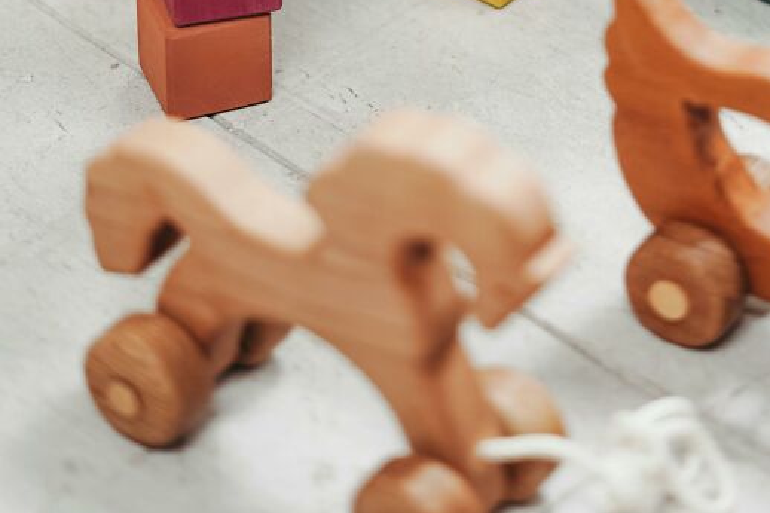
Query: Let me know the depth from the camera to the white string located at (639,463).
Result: 0.890m
